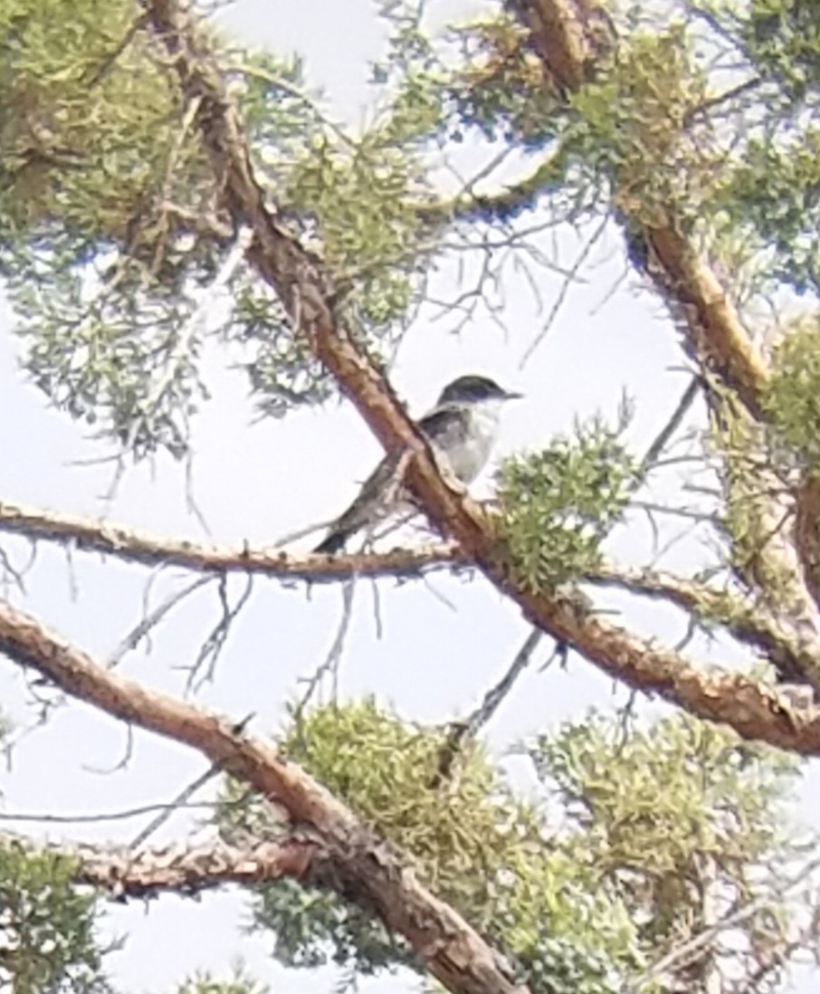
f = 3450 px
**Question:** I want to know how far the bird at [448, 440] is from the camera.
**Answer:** ~2.77m.

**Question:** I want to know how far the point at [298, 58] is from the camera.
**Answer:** ~2.47m.

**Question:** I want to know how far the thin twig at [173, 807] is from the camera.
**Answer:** ~2.34m.

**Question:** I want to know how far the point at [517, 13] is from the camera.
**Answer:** ~2.54m.

